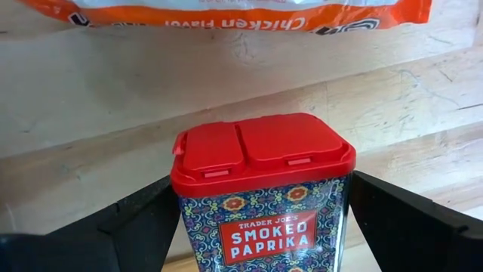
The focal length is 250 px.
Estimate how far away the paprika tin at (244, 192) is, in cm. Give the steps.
Physical span ≈ 6.1 cm
Opposite edges: (176, 192), (348, 192)
Apparent span = 348 - 176 = 172 px
Depth = focal length × physical span / apparent span = 250 × 6.1 / 172 = 8.9 cm
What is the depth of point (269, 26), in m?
0.079
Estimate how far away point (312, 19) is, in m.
0.079
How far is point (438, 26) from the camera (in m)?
0.116
